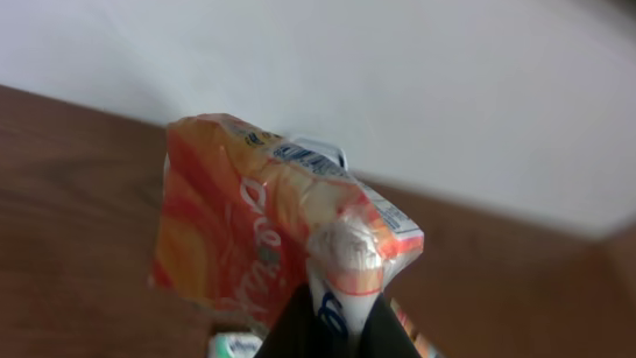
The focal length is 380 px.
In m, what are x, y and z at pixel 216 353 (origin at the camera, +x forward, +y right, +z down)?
(0.350, -0.093, 0.159)

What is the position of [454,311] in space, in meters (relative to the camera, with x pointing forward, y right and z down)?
(0.537, 0.196, 0.190)

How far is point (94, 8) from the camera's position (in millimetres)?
370

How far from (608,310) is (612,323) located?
2.6cm

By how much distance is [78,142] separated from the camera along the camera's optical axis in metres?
0.431

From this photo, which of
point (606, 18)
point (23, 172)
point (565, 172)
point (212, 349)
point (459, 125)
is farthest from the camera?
point (565, 172)

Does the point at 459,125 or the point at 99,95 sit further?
the point at 459,125

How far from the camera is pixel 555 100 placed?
1.711 ft

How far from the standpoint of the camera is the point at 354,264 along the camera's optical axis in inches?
2.98

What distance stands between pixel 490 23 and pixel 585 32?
0.412 feet

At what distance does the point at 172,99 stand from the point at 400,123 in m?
0.303

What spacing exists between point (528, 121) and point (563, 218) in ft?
1.284

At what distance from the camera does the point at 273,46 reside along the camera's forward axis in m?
0.418

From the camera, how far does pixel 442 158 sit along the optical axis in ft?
1.992

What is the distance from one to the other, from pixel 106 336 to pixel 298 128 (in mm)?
323

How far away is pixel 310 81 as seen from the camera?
461 mm

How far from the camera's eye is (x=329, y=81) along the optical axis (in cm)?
46.3

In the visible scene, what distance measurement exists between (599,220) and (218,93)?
88.4cm

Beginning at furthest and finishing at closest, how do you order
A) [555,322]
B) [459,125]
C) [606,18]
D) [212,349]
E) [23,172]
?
[555,322]
[459,125]
[606,18]
[23,172]
[212,349]

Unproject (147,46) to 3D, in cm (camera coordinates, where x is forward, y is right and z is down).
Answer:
(40.7, -18.3, -14.3)

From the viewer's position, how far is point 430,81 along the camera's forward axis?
47.6 cm

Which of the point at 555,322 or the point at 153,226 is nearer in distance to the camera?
the point at 153,226

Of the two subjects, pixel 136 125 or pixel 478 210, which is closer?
pixel 136 125
